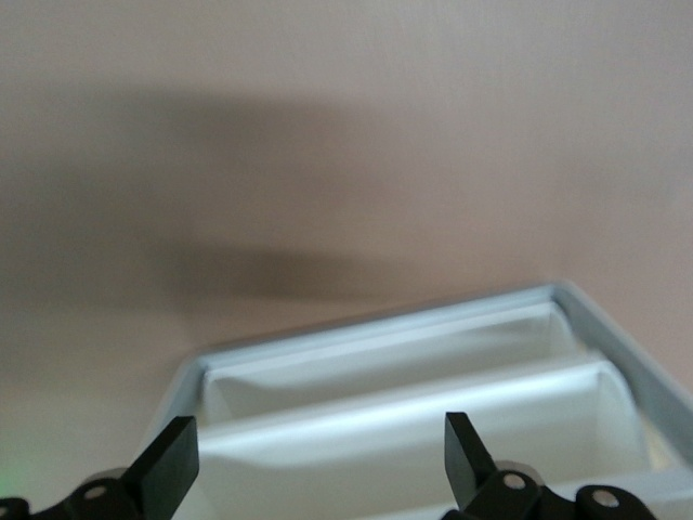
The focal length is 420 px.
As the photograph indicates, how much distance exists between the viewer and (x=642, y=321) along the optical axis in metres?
0.317

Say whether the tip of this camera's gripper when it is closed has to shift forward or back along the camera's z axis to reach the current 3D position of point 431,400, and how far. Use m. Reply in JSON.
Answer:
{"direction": "forward", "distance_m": 0.062}

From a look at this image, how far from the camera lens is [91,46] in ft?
0.739

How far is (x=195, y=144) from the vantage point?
251mm

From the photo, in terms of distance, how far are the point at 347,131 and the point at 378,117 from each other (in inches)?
0.79

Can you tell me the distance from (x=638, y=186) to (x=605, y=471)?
0.571 feet

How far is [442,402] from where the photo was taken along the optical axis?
0.226 m

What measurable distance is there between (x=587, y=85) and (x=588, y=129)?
0.084 feet

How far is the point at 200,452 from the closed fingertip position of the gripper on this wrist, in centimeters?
11.7

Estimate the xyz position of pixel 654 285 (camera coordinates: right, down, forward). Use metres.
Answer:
(0.221, 0.015, 0.302)

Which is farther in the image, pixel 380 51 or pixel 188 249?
pixel 188 249

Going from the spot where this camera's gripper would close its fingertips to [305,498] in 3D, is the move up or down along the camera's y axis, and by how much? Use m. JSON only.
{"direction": "down", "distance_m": 0.081}

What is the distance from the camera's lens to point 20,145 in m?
0.249

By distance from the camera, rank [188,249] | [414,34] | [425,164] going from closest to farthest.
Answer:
[414,34] < [425,164] < [188,249]

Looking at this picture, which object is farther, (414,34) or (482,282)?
(482,282)

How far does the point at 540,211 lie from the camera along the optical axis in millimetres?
274

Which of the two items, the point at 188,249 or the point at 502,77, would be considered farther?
the point at 188,249

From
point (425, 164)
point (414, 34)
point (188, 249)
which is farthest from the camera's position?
point (188, 249)

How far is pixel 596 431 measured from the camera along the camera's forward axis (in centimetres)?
22.9

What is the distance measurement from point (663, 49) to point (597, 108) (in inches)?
1.63

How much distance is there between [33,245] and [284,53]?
8.31 inches

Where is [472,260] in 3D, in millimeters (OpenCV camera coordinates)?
(85, -3, 290)

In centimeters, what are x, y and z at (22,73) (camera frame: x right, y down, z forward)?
(-18.1, -10.6, 23.1)

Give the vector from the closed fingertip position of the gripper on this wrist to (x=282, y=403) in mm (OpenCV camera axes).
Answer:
(-40, 41, 146)

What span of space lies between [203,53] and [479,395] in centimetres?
23.8

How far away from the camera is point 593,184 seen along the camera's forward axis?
26.6cm

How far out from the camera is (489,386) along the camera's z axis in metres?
0.222
